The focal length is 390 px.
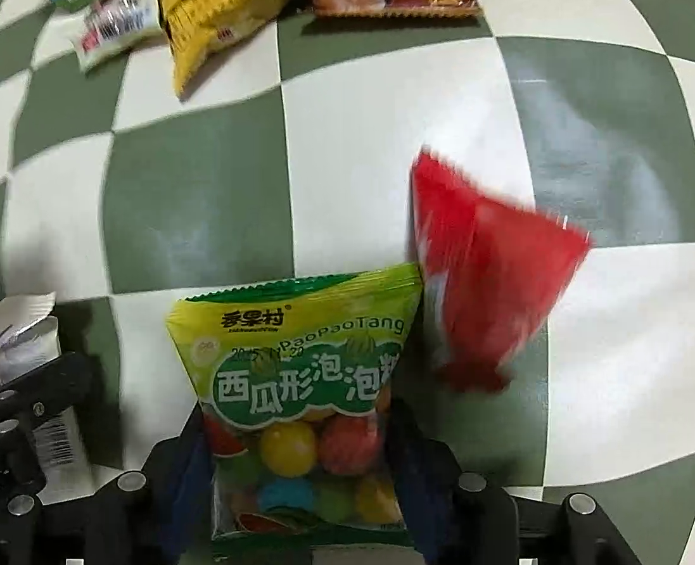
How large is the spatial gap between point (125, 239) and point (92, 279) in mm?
22

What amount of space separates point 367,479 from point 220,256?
0.279 feet

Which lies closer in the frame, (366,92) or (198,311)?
(198,311)

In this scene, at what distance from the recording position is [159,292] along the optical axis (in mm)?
129

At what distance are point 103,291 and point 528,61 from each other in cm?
18.7

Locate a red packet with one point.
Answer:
(481, 281)

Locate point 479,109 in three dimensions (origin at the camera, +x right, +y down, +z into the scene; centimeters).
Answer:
(4.7, -6.0, 12.2)

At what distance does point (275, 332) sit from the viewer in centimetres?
9.5

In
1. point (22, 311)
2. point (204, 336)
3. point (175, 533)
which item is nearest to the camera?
point (175, 533)

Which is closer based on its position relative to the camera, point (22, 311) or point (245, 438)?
point (245, 438)

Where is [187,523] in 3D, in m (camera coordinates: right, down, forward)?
(-0.035, 0.055, 0.072)

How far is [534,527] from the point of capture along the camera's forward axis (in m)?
0.07

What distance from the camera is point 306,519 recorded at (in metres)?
0.10

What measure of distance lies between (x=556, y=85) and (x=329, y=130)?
0.09m

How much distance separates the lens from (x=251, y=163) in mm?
131

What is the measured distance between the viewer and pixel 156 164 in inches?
5.34

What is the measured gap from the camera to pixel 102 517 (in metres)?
0.06

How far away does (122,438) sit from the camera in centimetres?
12.4
